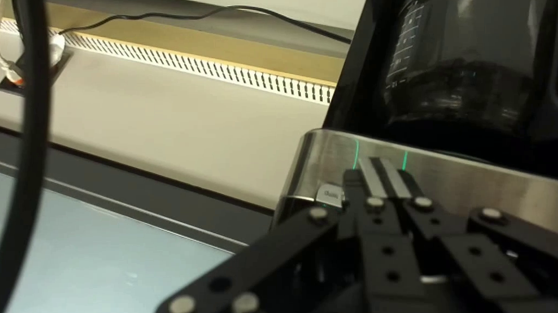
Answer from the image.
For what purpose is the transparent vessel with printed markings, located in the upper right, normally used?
Holding and pouring liquid
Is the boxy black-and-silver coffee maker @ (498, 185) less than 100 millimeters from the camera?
No
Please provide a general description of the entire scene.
A black mechanical gripper with silver-coloured fasteners reaches in from the lower edge towards a black-and-silver appliance on the right. Behind it is a pale surface bordered by a gold-coloured strip and a row of small dark slots, with a thin black cable lying above. A pale blue surface occupies the lower left, and a thick dark cable hangs along the left edge.
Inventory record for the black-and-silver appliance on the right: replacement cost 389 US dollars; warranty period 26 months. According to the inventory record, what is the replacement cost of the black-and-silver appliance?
389 US dollars
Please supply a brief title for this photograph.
Robotic Gripper Beside a Countertop Appliance
